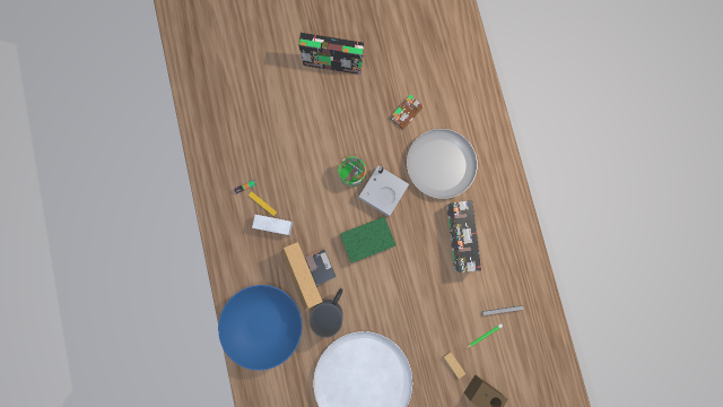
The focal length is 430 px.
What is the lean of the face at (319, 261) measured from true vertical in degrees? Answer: 90
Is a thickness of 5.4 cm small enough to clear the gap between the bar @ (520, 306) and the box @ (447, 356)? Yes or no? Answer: Yes
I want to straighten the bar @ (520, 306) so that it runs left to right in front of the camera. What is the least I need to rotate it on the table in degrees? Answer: 8
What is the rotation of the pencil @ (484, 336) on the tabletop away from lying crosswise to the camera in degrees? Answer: 31
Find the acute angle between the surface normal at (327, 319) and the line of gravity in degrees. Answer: 0
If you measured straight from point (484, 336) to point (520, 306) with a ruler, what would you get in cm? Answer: 11.0
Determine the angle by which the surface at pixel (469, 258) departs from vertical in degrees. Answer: 90
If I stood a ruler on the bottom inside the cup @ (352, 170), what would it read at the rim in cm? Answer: 4.8
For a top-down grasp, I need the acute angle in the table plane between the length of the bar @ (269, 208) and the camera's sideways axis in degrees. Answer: 39
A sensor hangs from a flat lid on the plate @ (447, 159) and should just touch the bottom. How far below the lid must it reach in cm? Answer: 2.0
